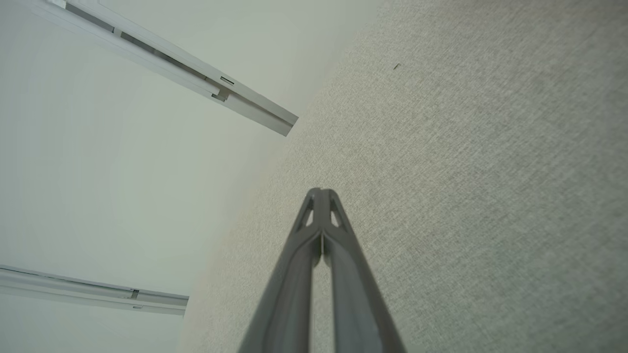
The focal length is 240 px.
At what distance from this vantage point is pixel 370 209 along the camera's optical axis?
0.188 meters

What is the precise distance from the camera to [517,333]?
9.9 centimetres

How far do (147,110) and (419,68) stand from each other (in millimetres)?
702

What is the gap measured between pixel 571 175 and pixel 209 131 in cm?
75.8

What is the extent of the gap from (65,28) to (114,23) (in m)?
0.106

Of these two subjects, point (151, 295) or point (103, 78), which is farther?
point (151, 295)

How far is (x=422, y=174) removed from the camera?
162 millimetres

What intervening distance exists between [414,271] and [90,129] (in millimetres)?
843

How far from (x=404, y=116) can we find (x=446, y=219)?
9.2 centimetres

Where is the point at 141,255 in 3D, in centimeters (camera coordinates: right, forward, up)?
(-65.4, 91.2, -30.5)

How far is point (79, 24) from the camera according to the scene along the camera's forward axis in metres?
0.491

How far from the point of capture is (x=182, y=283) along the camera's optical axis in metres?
1.056

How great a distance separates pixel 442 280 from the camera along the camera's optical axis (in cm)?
13.0

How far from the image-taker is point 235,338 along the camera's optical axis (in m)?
0.307

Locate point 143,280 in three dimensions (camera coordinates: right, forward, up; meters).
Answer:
(-0.709, 0.994, -0.441)

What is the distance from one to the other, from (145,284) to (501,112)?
1294mm

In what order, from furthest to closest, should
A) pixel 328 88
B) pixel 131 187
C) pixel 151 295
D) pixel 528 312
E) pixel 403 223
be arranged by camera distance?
pixel 151 295 > pixel 131 187 > pixel 328 88 > pixel 403 223 > pixel 528 312

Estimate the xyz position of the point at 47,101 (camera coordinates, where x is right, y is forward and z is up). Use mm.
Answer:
(-662, 570, 187)

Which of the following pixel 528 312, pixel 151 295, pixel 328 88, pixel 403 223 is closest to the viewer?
pixel 528 312

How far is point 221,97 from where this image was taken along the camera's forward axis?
2.204 feet

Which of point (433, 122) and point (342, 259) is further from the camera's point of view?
point (433, 122)

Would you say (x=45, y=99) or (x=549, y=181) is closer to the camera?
(x=549, y=181)

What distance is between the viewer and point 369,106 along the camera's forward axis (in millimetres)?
240
